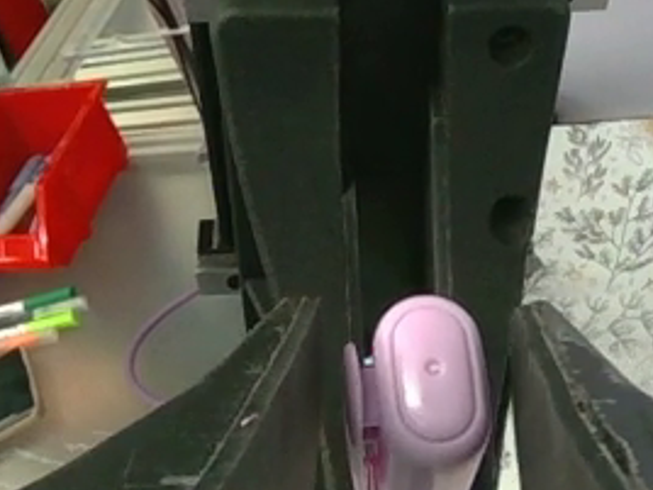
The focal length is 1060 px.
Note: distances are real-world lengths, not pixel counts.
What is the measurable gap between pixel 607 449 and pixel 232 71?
0.11 m

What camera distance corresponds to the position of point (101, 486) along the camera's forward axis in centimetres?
8.3

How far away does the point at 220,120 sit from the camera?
0.707 feet

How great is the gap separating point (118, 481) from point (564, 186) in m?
0.73

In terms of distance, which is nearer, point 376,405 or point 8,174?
point 376,405

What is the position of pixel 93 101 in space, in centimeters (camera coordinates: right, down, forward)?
(-19.5, -12.4, 91.4)

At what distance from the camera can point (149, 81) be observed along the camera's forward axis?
3.467 ft

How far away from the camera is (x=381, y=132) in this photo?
8.03 inches

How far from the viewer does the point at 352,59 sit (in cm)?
19.3

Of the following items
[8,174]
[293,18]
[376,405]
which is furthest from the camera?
[8,174]

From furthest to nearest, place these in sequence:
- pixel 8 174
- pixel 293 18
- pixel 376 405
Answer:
pixel 8 174 → pixel 293 18 → pixel 376 405

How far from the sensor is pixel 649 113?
2.860 ft

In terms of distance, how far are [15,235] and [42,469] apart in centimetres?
25.0

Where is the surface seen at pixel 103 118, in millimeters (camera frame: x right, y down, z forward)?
(-189, -111, 926)

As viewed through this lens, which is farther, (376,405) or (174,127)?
(174,127)

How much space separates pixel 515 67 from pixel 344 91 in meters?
0.03

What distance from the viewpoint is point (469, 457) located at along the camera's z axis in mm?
133

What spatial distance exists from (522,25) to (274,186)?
52 mm

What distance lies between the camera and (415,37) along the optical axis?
0.19m

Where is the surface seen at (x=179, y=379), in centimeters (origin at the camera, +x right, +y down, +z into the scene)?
(-10.1, 9.3, 75.9)

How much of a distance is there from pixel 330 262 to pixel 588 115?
73.8cm

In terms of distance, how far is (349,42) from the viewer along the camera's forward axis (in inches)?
7.50
